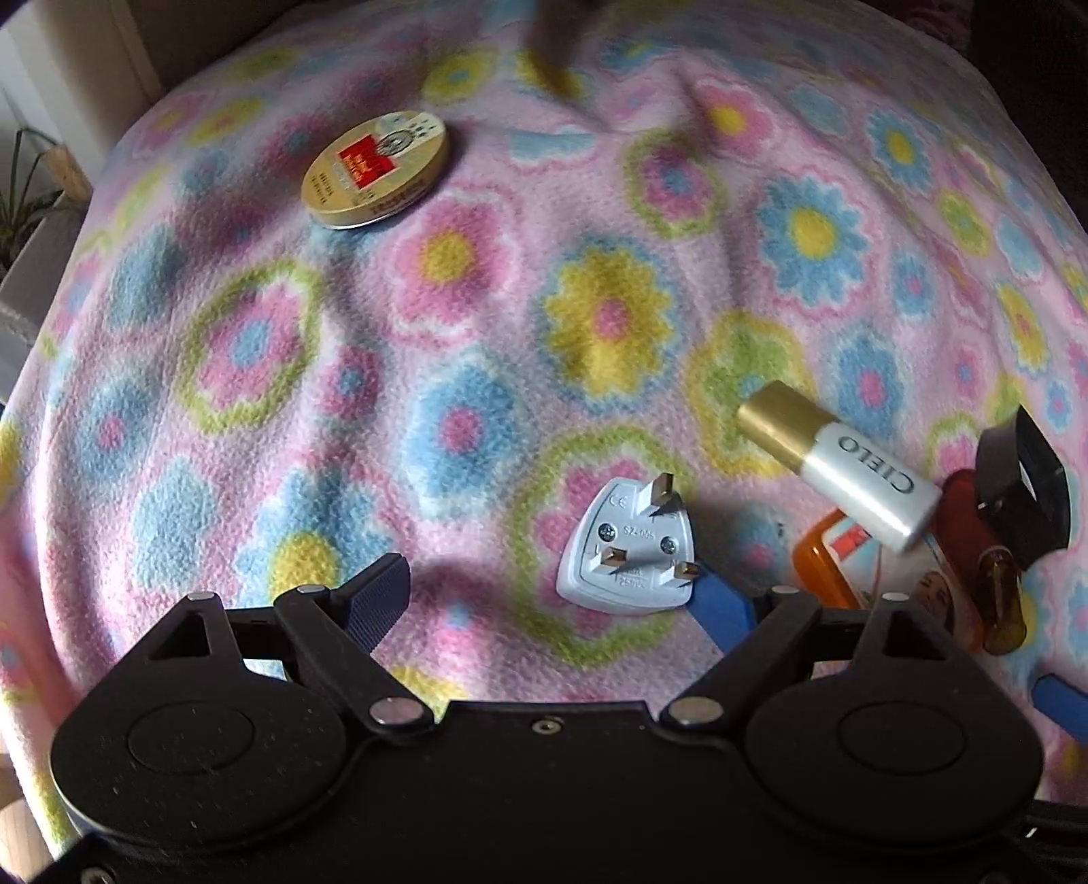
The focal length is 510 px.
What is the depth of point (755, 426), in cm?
17.8
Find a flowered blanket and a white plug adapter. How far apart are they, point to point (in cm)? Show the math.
Flowered blanket: at (255, 400), depth ≈ 17.2 cm
White plug adapter: at (629, 557), depth ≈ 13.9 cm
Difference across the image ≈ 14.4 cm
Depth difference = 17.2 − 13.9 = 3.3 cm
Total distance = √(difference across the image² + depth difference²) = √(14.4² + 3.3²) = 14.8 cm
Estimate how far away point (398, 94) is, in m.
0.230
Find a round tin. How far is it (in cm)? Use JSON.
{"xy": [379, 167], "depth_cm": 19.2}
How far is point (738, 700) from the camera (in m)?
0.061
